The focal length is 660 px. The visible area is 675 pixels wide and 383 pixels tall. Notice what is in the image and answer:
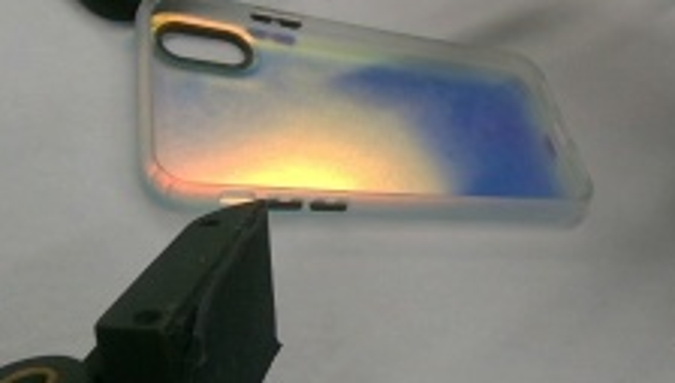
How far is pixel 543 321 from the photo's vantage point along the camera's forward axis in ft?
0.640

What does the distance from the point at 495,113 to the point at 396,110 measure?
0.137ft

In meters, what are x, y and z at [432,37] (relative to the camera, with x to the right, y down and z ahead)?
(0.038, -0.060, 0.259)

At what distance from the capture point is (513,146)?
237 millimetres

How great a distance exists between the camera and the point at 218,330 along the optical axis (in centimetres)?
7.8

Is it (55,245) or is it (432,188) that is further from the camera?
(432,188)

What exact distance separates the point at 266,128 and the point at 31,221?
7.0 cm

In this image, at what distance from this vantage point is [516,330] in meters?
0.190

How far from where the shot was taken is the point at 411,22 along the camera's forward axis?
0.854 ft

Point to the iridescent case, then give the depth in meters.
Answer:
[366,134], 0.217 meters

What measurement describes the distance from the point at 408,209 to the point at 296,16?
0.084 meters

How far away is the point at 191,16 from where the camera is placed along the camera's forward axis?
8.69 inches

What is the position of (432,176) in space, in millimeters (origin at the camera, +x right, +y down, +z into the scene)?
(32, -5, 216)

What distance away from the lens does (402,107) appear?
0.755ft

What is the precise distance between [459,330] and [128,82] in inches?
4.70

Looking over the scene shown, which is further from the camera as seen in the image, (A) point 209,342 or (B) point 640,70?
(B) point 640,70

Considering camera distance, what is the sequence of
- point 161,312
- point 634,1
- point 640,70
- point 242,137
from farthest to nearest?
1. point 634,1
2. point 640,70
3. point 242,137
4. point 161,312

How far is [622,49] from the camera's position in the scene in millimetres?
302
